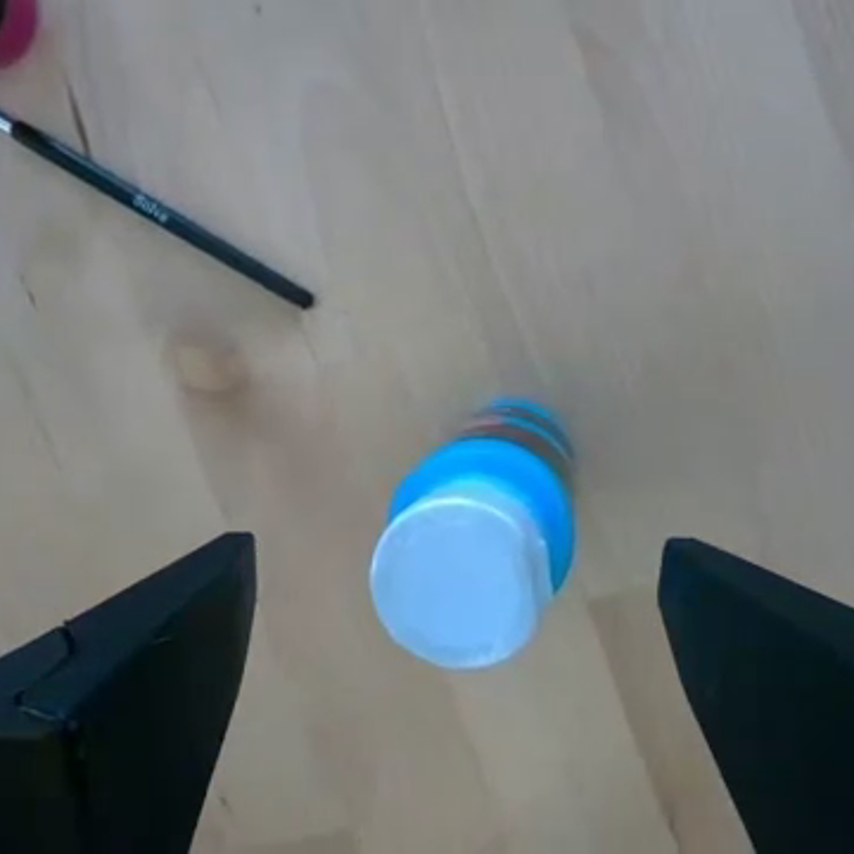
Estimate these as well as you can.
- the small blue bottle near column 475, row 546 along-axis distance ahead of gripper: 0.006 m
